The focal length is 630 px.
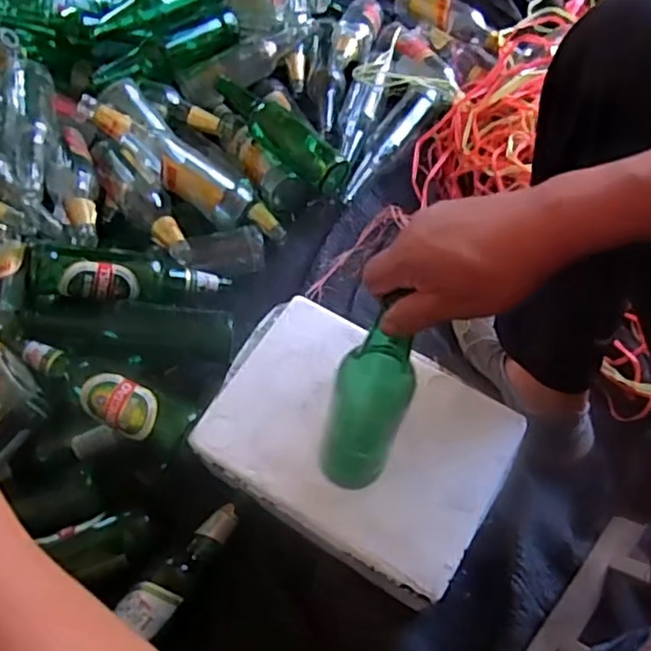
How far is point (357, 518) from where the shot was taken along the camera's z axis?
65.1 centimetres

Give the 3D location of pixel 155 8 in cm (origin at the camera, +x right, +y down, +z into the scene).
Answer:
(-26.3, -49.0, 98.1)

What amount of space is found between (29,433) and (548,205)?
67.5 centimetres

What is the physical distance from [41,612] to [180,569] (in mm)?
555

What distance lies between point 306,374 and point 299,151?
42.1 centimetres

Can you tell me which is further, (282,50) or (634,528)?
(282,50)

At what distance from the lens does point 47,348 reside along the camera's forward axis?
30.93 inches

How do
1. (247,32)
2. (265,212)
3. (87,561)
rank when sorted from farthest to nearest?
1. (247,32)
2. (265,212)
3. (87,561)

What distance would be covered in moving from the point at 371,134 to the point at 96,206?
1.437ft

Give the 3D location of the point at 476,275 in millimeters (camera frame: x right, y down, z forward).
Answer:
(93, -31, 390)

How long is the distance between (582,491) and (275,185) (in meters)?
0.602

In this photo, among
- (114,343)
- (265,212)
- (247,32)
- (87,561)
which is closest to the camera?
(87,561)

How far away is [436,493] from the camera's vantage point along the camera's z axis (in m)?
0.674

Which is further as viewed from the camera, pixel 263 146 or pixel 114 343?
pixel 263 146

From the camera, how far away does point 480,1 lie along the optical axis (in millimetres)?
1174

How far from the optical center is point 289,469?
0.682 meters

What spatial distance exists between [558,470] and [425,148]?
1.822ft

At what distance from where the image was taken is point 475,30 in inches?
44.11

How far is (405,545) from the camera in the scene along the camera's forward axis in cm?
63.8

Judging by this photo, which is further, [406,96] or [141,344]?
[406,96]

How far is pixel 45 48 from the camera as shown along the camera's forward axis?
0.950 meters

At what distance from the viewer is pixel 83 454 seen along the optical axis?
0.770 meters

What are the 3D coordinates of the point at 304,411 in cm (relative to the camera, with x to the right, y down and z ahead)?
(-2.4, 9.8, 71.8)
